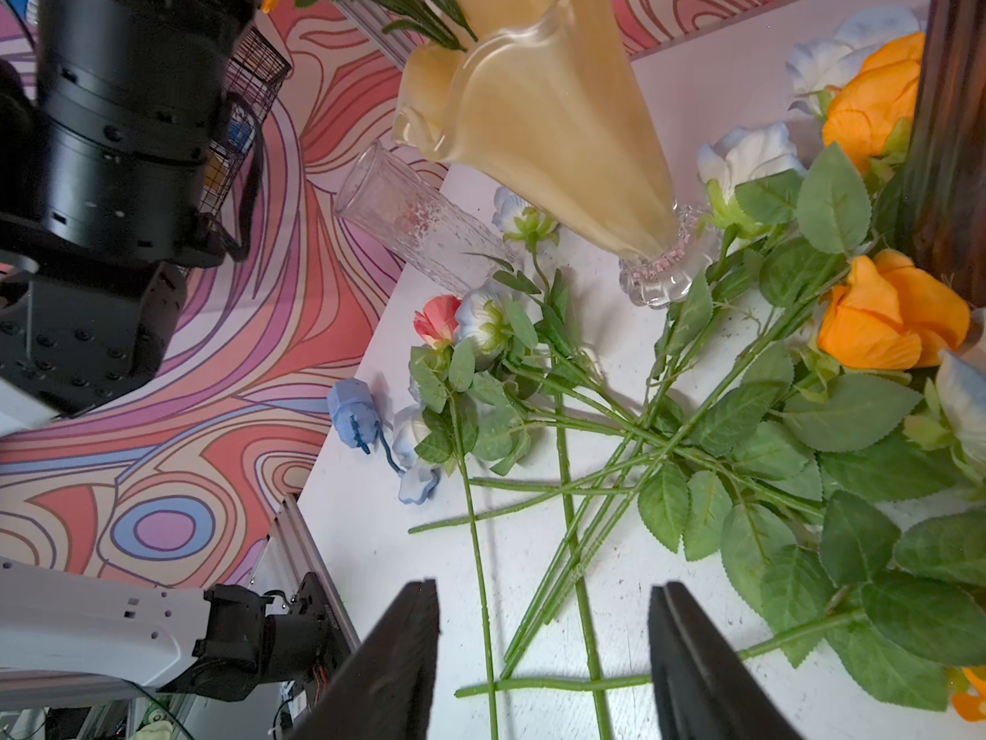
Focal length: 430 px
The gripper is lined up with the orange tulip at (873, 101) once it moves 181 millimetres to the right and 104 millimetres up.
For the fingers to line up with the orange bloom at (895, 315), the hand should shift 169 millimetres to the right.
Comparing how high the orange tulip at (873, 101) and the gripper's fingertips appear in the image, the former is higher.
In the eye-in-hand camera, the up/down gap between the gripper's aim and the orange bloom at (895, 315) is 14 millimetres up.
